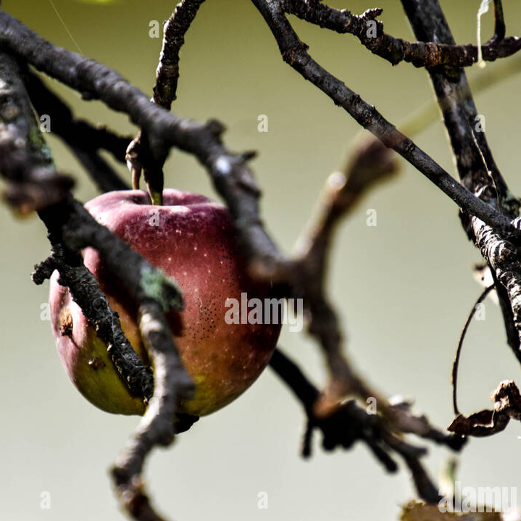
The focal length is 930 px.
Checking: how far is the point at (315, 261) from my camera right now in mm?
147 millimetres

distance camera the red apple at (203, 293)
Report lengths in mm.
266 millimetres

Tell me which of the point at (200, 323) and the point at (151, 287) sits nearer to the lens.
the point at (151, 287)

How far away from the viewer does the point at (64, 127) sit in mm?
342 millimetres

Please compute the straight-line distance between the point at (315, 261) and the red apple at (203, 293). Report lengths in mm.
122 millimetres

